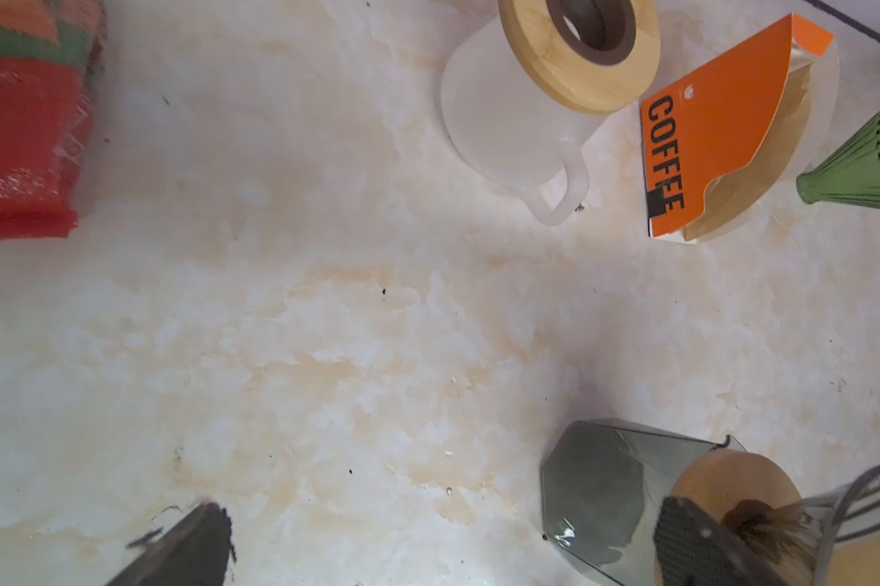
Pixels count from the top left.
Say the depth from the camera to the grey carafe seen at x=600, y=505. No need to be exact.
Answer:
250 millimeters
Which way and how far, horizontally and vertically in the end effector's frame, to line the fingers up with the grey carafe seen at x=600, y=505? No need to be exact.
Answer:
89 millimeters to the right; 131 millimeters down
